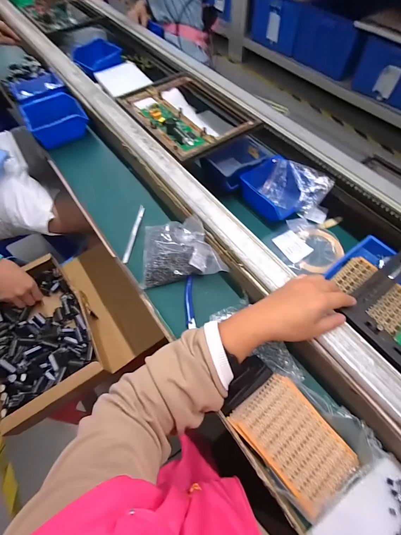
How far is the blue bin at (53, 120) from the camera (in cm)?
66.2
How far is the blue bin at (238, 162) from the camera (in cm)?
60.7
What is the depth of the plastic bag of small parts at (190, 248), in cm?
45.3
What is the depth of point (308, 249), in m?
0.522
